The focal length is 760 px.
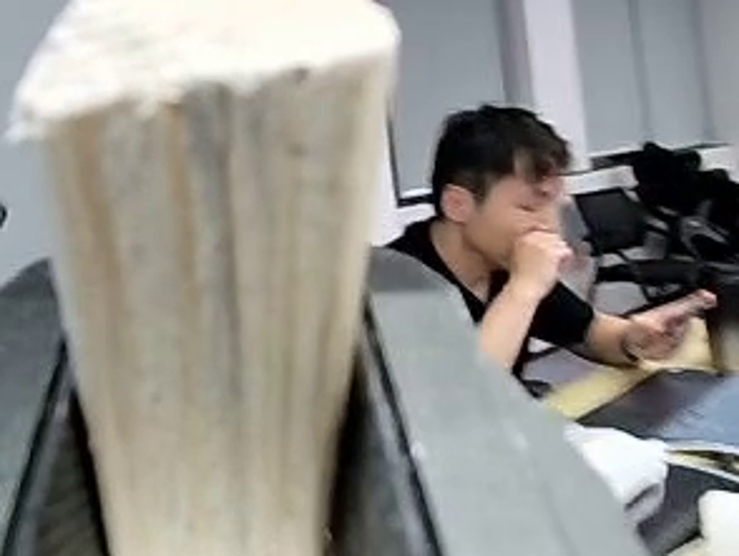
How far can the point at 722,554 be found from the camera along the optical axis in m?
0.66

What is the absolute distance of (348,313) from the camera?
66 mm

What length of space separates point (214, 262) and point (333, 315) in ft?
0.04

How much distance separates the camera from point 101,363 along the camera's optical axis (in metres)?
0.06

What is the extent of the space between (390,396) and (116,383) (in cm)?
2.4

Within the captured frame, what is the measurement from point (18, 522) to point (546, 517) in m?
0.04

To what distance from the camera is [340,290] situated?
0.06m

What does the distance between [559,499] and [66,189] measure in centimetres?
4.4

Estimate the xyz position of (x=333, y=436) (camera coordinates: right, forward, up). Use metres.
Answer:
(-0.004, 0.073, -0.015)

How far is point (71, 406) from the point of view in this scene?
6.3 centimetres

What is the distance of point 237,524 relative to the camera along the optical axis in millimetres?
74

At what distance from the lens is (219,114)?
0.171 feet

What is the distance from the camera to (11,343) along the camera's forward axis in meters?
0.07

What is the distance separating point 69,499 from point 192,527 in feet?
0.05

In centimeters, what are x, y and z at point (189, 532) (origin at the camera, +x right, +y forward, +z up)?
(-1.7, 7.4, -2.4)

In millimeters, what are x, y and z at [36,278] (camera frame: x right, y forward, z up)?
(-34, 74, 0)

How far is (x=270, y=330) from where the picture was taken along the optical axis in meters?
0.06
